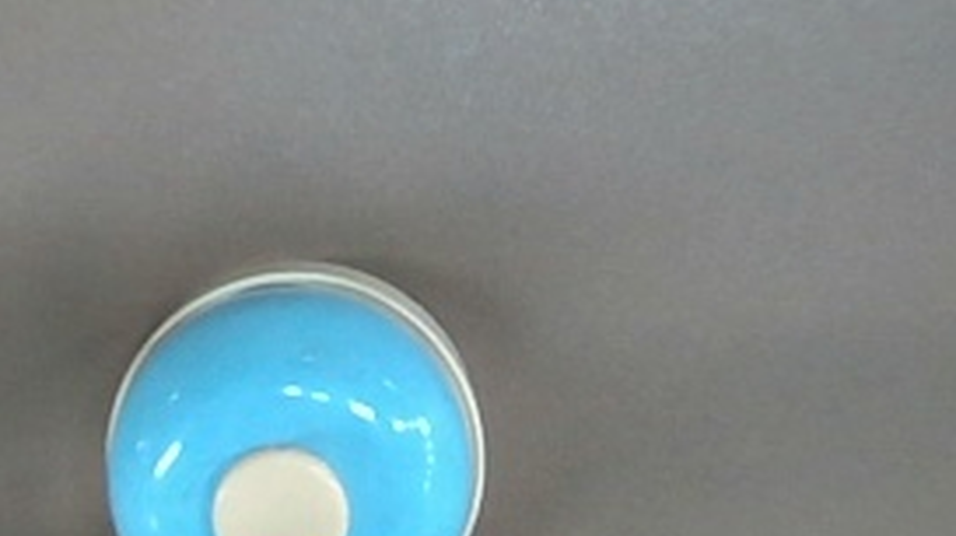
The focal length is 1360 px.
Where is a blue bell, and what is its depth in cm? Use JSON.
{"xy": [299, 464], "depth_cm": 19.9}
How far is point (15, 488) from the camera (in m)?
0.24
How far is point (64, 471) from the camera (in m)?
0.24
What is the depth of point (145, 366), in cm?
22.0
